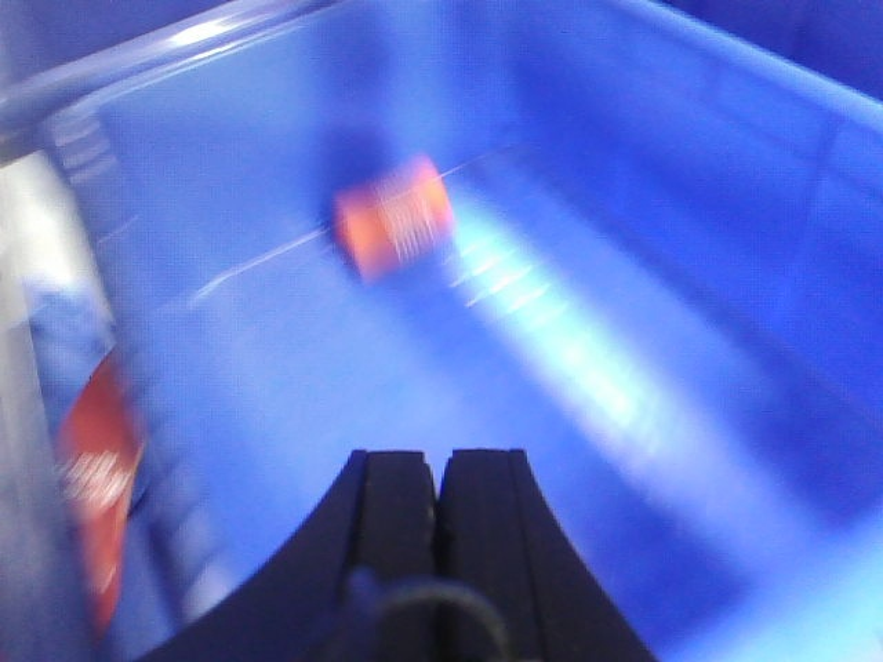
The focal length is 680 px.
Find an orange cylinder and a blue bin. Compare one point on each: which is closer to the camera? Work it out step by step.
Orange cylinder: pixel (392, 215), depth ≈ 48.4 cm
Blue bin: pixel (718, 208), depth ≈ 39.5 cm
Compare the depths: 39.5 < 48.4
Closer: blue bin
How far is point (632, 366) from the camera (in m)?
0.404
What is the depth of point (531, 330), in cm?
43.1
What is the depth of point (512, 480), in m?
0.098
